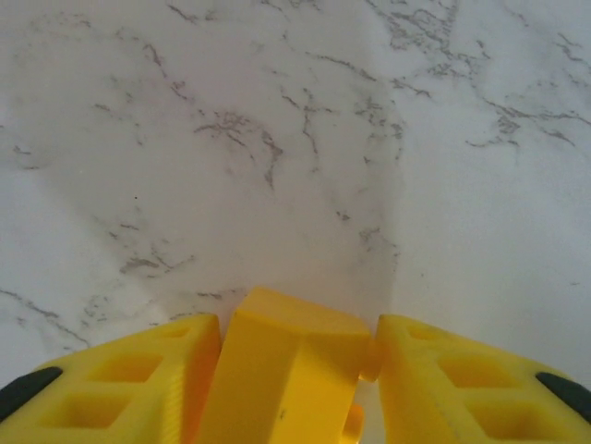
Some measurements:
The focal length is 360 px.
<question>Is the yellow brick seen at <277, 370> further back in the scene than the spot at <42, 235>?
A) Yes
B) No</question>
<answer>B</answer>
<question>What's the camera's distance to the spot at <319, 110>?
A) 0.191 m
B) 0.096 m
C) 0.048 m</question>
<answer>B</answer>
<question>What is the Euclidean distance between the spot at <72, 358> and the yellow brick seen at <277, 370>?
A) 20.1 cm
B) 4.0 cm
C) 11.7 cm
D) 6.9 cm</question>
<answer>B</answer>
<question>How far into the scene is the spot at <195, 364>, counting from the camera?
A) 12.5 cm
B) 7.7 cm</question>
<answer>B</answer>
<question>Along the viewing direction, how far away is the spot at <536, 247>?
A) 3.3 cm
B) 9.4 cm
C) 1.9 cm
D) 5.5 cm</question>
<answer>B</answer>
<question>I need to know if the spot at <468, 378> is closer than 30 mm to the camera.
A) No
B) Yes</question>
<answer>A</answer>
